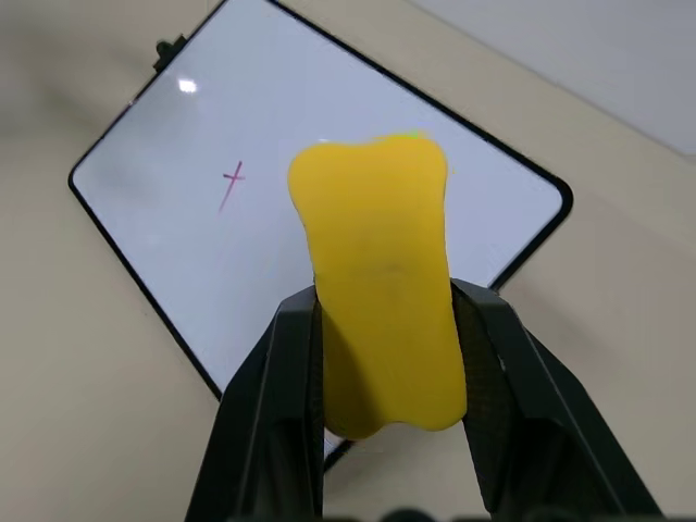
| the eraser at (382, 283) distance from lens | 0.087 m |
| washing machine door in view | no |
